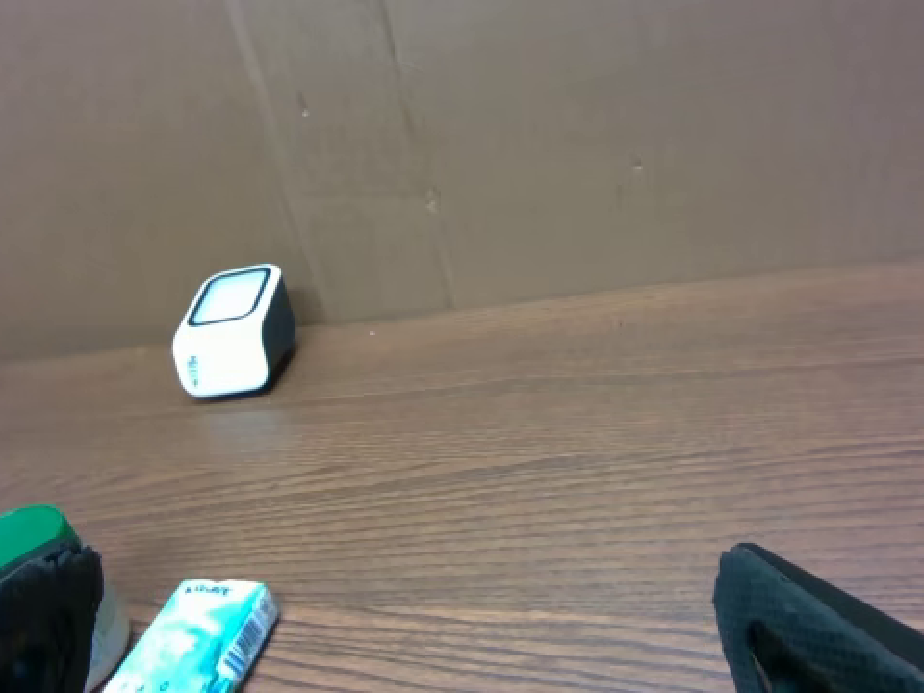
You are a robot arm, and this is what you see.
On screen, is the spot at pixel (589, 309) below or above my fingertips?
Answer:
above
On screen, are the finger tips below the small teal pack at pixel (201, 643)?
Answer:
no
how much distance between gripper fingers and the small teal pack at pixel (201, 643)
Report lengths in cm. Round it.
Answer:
roughly 25 centimeters
